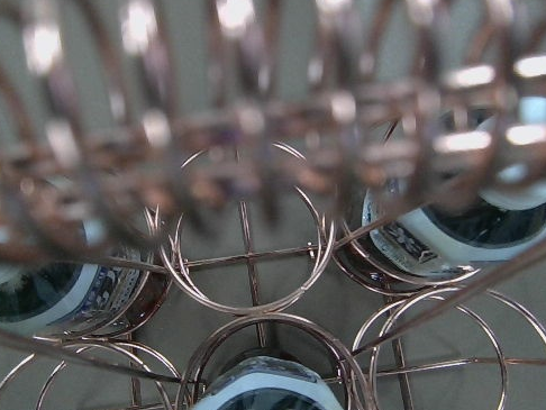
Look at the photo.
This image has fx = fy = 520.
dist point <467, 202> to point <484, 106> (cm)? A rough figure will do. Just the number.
4
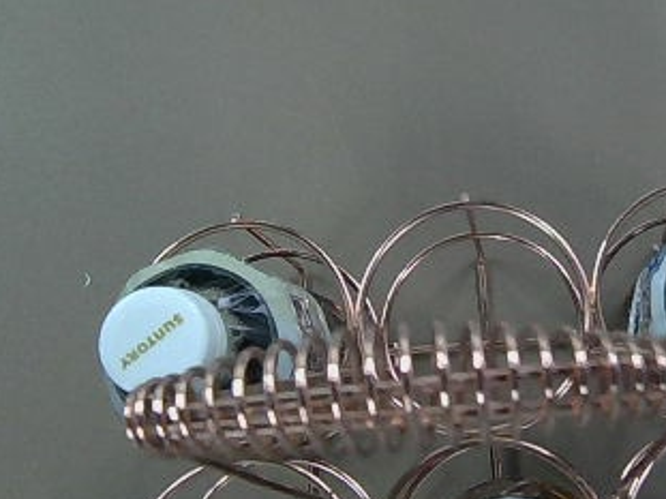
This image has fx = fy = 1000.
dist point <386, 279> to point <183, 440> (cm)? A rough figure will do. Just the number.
29
